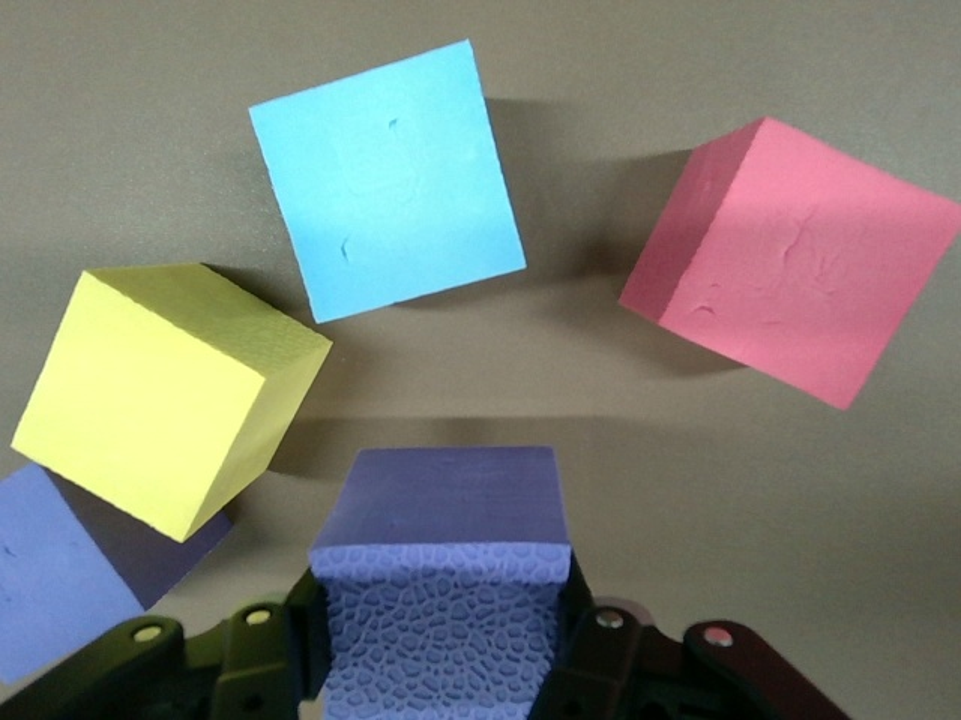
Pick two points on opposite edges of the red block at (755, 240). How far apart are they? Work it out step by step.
Real span ≈ 7.9 cm
Opposite edges: (668, 200), (907, 310)
Apparent span = √((907 − 668)² + (310 − 200)²) = 263 px
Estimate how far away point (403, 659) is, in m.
0.131
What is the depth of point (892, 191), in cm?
14.9
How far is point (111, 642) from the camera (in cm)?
10.4
